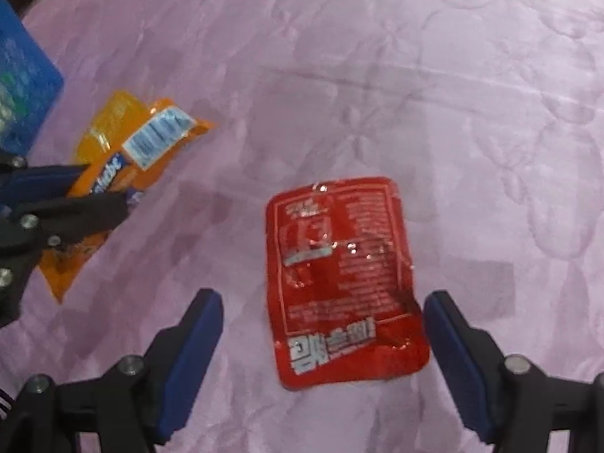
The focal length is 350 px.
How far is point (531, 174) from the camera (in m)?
0.146
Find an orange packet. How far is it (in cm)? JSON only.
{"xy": [150, 135], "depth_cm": 15.3}
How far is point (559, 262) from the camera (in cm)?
12.9
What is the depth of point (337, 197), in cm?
15.4
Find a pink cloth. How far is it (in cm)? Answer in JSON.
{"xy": [580, 151], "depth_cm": 14.4}
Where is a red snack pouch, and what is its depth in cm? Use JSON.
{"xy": [344, 311], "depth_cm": 13.4}
